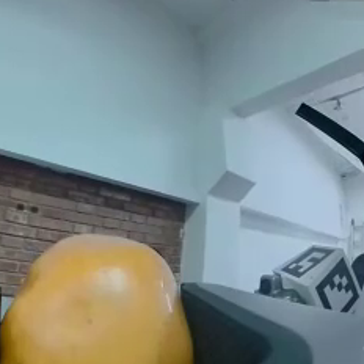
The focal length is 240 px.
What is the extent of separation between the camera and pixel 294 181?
299.5cm

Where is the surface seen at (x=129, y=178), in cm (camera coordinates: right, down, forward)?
(-28.3, -2.1, 128.8)

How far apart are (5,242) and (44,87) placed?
804 mm

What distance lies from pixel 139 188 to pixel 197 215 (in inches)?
20.15

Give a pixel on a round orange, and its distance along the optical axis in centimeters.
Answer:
[91,353], 5.6 centimeters

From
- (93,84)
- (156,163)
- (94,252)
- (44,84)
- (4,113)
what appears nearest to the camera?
(94,252)

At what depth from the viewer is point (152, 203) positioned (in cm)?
156.4

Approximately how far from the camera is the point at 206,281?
1.536 metres

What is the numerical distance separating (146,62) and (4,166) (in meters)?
1.181

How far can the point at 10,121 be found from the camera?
835 mm

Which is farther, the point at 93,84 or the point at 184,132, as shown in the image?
the point at 184,132

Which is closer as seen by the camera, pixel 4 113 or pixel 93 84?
pixel 4 113

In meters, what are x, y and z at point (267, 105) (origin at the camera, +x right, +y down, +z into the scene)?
(0.643, -0.540, 1.771)

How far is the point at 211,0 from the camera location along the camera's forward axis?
183.8 cm

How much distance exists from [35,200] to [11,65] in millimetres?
703

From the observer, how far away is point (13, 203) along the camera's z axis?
912 millimetres

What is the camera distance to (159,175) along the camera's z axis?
57.22 inches

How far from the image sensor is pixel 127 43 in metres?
1.451
